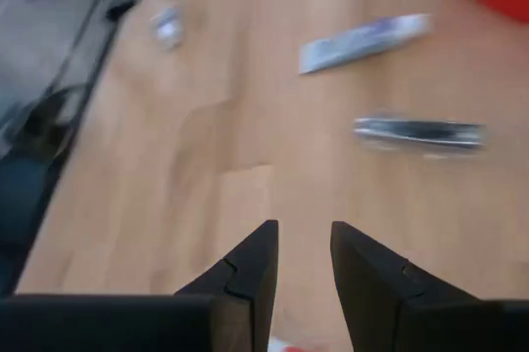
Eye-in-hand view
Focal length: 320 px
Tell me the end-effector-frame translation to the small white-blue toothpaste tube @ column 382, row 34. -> Right: 68 mm; up: 73 mm; forward: 173 mm.
